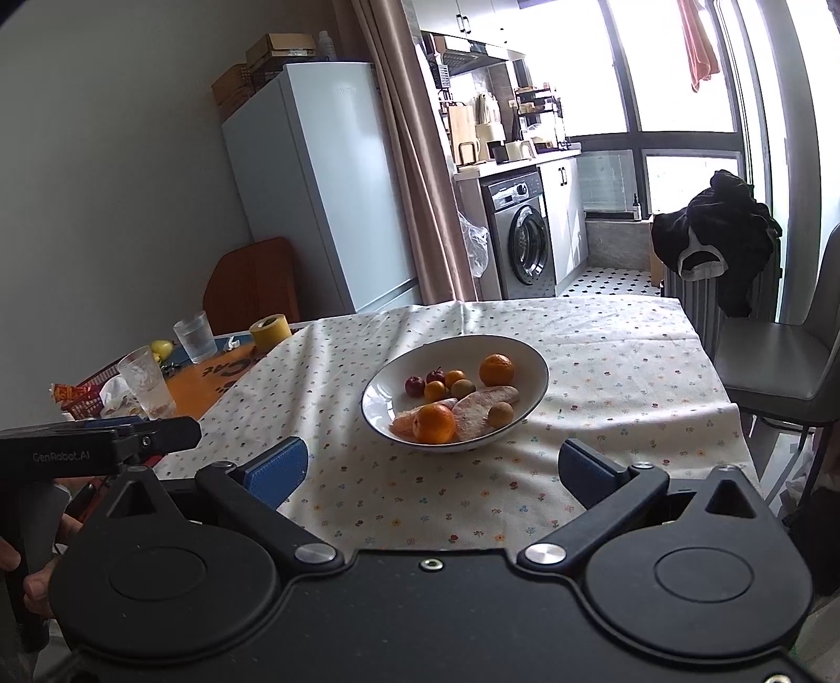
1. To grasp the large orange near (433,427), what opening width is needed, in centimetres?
About 4.0 centimetres
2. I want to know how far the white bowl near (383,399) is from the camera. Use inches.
About 17.8 inches
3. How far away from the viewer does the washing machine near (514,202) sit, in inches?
About 73.6 inches
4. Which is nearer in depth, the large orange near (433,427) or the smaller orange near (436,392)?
The large orange
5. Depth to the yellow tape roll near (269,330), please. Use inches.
About 28.2 inches
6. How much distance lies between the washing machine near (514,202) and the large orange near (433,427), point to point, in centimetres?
About 176.4 centimetres
